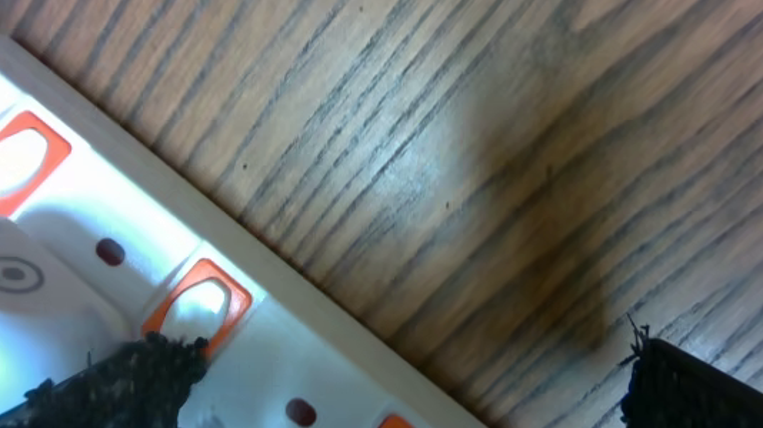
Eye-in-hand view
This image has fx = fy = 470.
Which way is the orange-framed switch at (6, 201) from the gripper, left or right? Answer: left
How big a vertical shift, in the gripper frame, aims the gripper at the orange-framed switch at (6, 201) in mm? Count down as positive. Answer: -27
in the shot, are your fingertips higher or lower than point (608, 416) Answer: higher
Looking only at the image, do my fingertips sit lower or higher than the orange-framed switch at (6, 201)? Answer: lower
